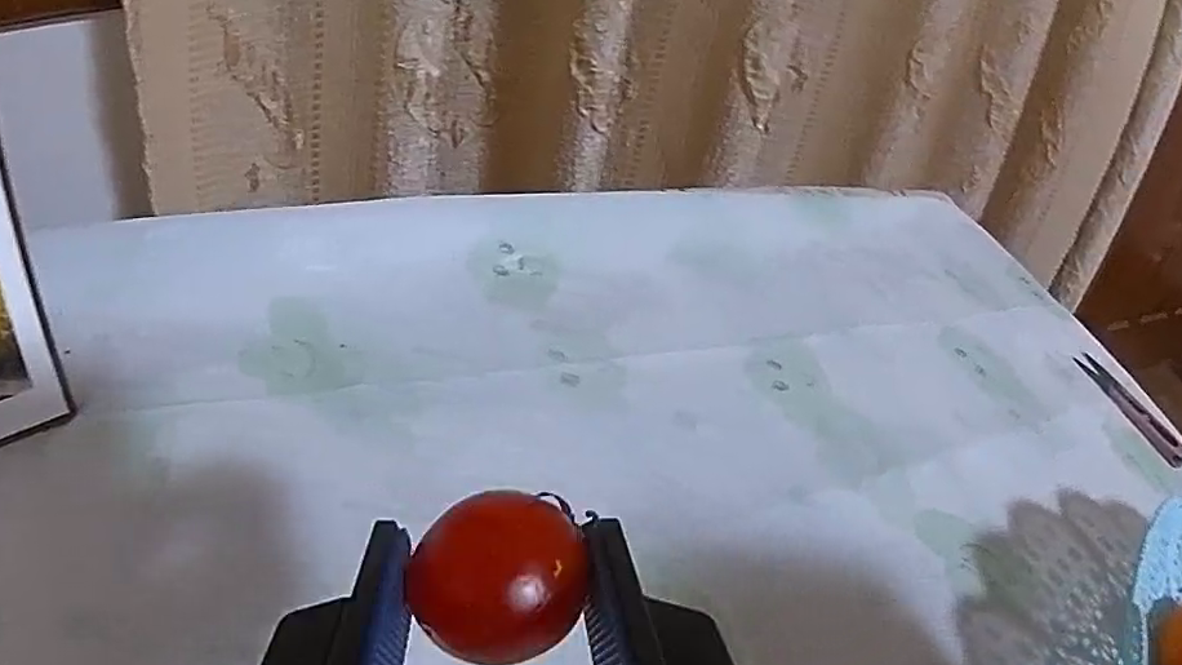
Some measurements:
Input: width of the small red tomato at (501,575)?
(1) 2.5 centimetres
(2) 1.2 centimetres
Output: 1
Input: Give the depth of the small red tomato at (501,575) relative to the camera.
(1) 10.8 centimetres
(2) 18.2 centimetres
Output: 1
